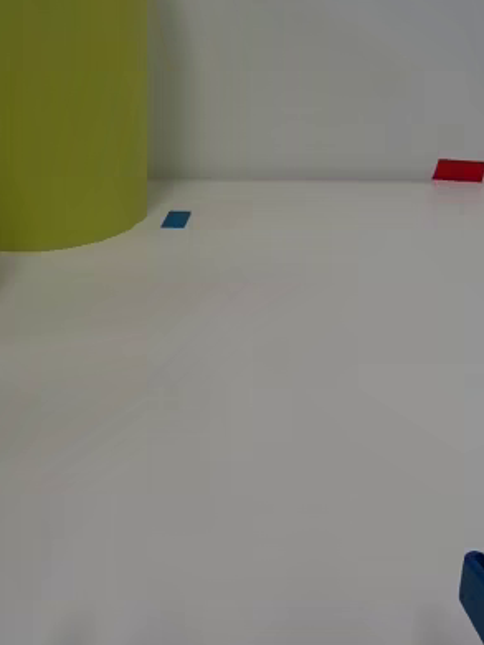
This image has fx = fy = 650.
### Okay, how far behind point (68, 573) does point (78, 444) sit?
Approx. 0.062 metres

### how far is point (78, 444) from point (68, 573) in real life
Approx. 0.071 metres

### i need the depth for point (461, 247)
Approx. 0.475 metres

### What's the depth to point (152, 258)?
Approx. 0.457 metres

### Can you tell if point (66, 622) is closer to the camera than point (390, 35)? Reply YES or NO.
YES

